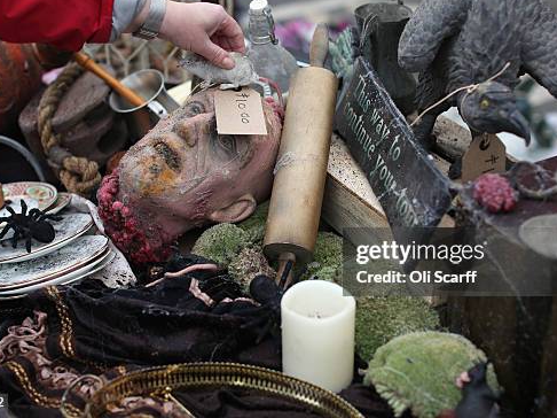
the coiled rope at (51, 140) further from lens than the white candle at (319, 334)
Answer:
yes
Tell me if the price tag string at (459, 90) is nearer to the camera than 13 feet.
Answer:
yes
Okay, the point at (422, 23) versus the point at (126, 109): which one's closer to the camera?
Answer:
the point at (422, 23)
